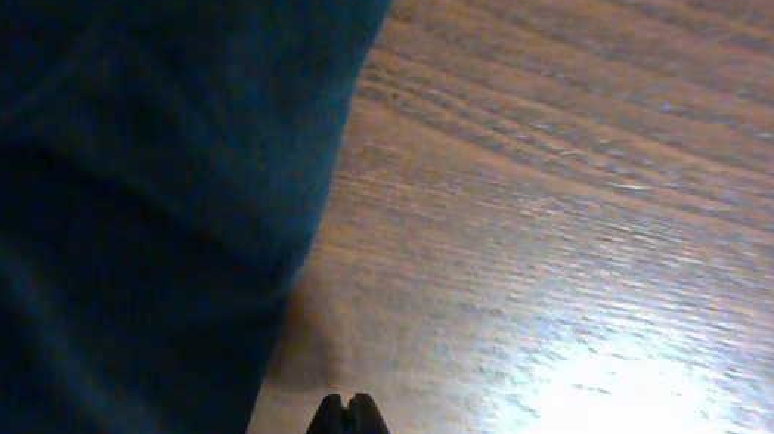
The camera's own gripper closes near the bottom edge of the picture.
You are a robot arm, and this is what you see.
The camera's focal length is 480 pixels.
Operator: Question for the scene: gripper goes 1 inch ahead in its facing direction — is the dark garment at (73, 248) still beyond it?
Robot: no
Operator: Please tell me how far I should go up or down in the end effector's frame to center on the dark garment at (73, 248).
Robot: 1.3 inches up
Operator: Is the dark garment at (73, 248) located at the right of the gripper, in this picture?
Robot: no
